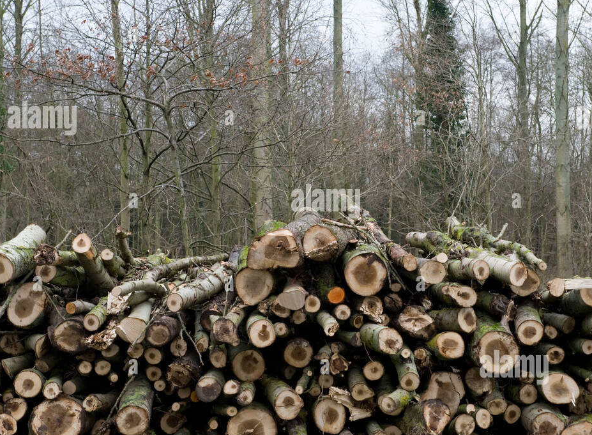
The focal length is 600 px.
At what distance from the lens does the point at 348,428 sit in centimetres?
450

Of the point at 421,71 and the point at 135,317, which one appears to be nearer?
the point at 135,317

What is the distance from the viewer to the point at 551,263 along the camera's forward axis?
2106cm

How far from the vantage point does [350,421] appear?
4.45 m

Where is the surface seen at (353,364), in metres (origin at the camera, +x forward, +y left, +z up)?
(4.64, -0.45, -1.14)

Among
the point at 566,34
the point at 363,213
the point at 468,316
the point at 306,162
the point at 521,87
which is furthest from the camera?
the point at 521,87

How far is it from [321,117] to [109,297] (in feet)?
26.7

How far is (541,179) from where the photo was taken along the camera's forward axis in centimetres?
1975

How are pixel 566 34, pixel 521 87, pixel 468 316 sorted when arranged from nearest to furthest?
pixel 468 316
pixel 566 34
pixel 521 87

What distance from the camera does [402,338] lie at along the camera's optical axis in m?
4.41

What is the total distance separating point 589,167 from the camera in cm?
2051

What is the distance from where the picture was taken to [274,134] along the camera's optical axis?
1102cm

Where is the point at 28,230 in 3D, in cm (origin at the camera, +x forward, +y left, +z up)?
(548, 237, -12)

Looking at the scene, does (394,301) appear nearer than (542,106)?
Yes

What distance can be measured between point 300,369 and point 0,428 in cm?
218

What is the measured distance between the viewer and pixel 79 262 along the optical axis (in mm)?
4953

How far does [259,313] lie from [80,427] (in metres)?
1.50

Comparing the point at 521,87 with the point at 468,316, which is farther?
the point at 521,87

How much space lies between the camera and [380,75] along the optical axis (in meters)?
23.8

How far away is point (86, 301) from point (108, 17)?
5035 mm

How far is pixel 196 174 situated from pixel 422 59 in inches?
243

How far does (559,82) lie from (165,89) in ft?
31.8

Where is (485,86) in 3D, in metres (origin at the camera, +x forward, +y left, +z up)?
(13.55, -4.30, 2.97)
